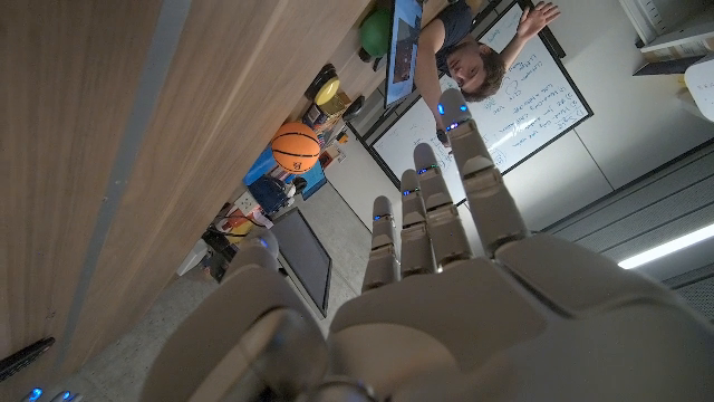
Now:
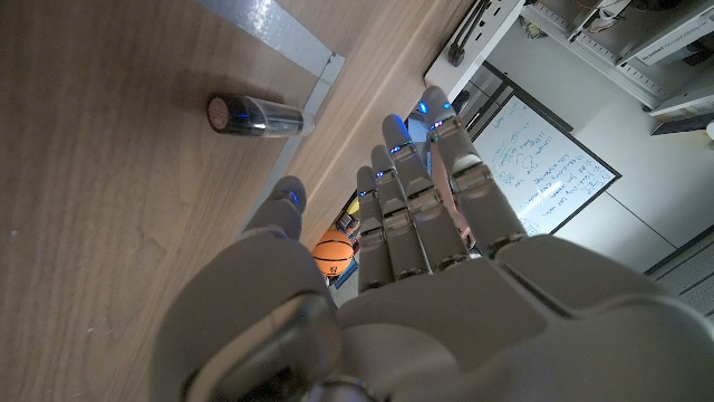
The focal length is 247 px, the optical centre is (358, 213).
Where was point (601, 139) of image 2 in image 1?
[587, 72]
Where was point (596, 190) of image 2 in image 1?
[566, 126]
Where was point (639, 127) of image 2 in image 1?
[625, 64]
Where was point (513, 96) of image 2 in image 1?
[515, 5]
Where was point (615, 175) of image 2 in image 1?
[588, 113]
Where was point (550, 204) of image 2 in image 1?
[522, 136]
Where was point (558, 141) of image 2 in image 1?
[547, 67]
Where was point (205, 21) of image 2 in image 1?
out of view
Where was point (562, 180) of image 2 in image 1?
[539, 112]
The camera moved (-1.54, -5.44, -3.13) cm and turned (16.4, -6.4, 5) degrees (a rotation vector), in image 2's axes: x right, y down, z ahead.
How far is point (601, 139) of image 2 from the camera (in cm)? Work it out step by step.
Match in image 1: (587, 72)
Lens distortion: small, but non-square pixels can throw off triangulation
Depth by eye ~ 168.3 cm
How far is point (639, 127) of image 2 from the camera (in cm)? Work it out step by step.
Match in image 1: (625, 64)
Lens distortion: small, but non-square pixels can throw off triangulation
Depth by eye ~ 160.8 cm
